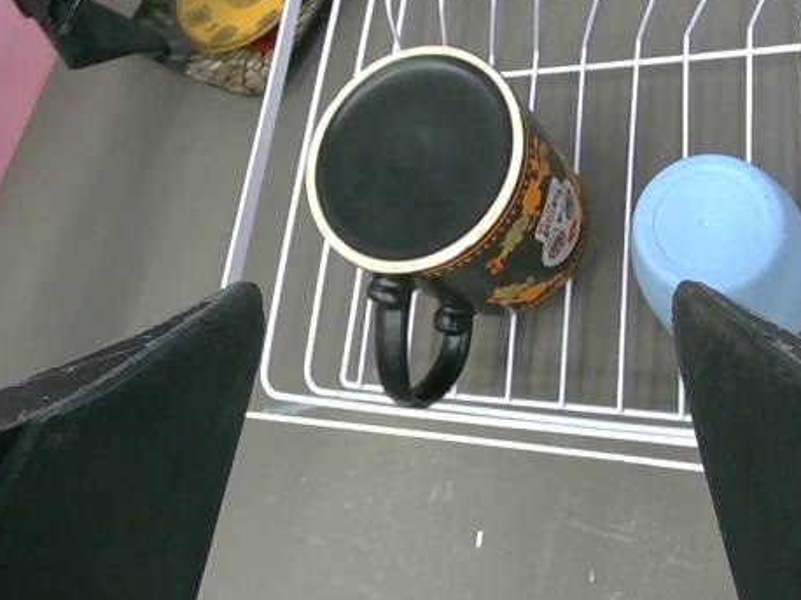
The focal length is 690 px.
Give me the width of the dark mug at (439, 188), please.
9 cm.
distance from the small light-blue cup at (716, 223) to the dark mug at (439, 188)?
11 cm.
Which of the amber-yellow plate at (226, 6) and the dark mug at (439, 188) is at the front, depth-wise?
The dark mug.
